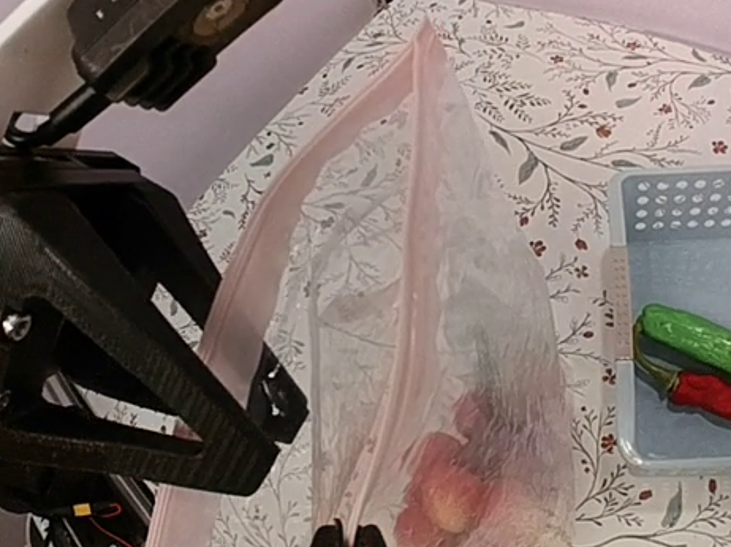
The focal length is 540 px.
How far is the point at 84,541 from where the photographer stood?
0.428 metres

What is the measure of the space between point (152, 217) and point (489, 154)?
1.408 feet

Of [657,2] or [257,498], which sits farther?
[657,2]

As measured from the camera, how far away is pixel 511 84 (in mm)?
556

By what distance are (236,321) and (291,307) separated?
14.39 inches

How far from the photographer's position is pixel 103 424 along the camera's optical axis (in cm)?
11.2

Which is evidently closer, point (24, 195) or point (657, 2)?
point (24, 195)

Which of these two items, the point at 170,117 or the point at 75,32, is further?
the point at 170,117

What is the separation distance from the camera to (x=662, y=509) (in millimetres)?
304

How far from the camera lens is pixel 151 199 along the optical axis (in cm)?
14.4

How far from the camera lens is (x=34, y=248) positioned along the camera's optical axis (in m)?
0.090

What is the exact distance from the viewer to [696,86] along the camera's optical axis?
1.533 ft

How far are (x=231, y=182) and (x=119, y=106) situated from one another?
6.54 inches

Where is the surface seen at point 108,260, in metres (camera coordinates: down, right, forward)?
(-0.003, -0.054, 0.104)

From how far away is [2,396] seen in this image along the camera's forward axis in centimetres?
10.0

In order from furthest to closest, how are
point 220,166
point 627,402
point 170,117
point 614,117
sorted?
point 220,166
point 170,117
point 614,117
point 627,402

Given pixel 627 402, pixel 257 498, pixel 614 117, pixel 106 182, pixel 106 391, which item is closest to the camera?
pixel 106 182

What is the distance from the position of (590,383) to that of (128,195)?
34.3 cm

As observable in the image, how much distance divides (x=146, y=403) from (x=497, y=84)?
1.725 feet

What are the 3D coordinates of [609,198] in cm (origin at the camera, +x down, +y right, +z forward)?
(-5.2, 17.0, 34.7)

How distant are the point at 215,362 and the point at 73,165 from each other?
0.217 feet

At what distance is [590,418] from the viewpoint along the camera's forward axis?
0.357 m

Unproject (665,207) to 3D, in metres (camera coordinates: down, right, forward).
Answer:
(-0.049, 0.230, 0.368)
